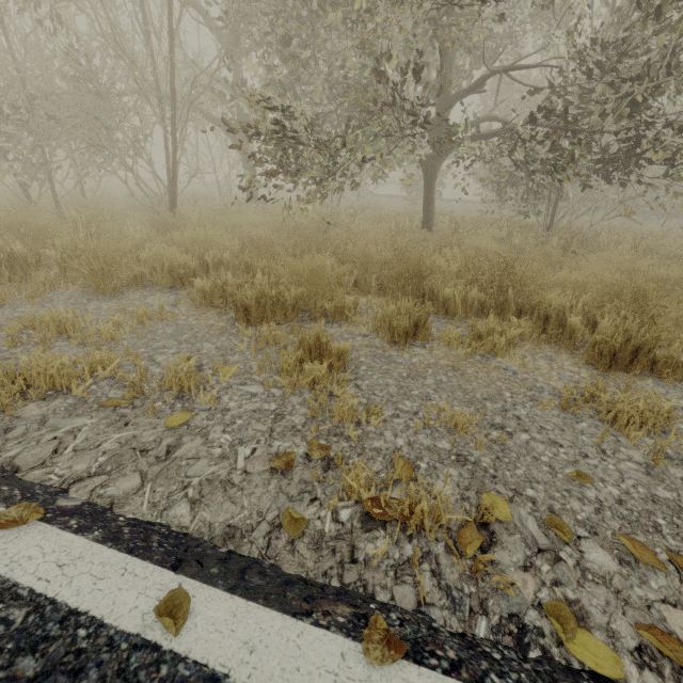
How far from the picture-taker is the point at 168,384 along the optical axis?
2102mm

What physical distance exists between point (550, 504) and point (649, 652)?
539 mm

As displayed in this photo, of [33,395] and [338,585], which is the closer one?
[338,585]

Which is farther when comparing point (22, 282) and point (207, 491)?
point (22, 282)

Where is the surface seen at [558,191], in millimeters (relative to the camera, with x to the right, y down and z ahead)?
(4844, -3344, 7617)

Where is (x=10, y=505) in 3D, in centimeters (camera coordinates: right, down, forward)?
(-116, 57, 119)

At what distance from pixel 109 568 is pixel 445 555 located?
109cm

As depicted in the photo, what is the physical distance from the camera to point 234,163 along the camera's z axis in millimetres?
13984

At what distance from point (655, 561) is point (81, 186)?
501 inches

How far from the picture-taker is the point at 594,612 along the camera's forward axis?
1.10 m

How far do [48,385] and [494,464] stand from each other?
8.25 ft

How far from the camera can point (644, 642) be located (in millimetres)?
1024

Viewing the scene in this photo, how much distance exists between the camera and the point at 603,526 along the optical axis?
1.42 m

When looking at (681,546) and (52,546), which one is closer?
(52,546)

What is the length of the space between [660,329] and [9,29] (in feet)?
42.7

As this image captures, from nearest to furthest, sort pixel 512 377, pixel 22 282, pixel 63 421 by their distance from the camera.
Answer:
pixel 63 421 → pixel 512 377 → pixel 22 282

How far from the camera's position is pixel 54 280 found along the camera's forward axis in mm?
3781

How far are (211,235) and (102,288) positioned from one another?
5.56 feet

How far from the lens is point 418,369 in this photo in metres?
2.56

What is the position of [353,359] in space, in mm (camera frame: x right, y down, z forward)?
(95, 137, 2652)

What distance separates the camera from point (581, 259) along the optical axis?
638cm

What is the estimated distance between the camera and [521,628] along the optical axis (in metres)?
1.03

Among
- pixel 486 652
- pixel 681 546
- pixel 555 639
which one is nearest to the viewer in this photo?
pixel 486 652
